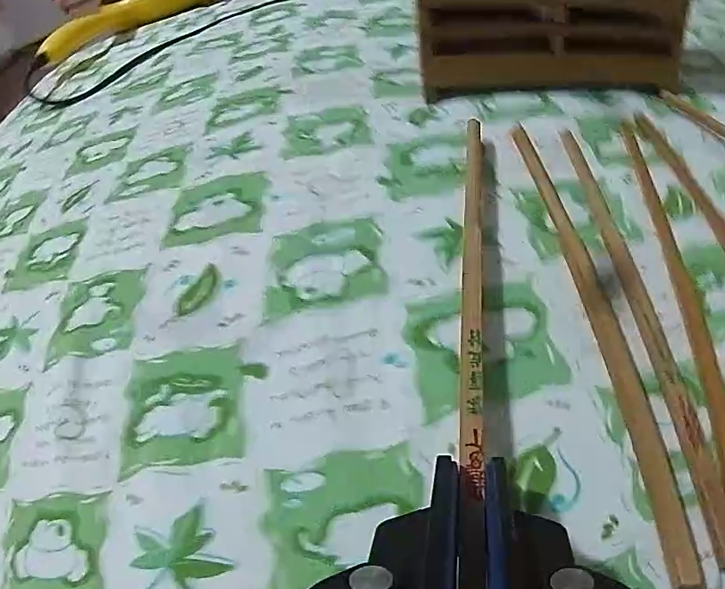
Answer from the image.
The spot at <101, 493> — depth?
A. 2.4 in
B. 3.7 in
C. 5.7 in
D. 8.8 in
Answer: C.
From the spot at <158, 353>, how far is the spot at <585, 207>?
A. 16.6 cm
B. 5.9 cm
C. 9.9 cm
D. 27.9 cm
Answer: A.
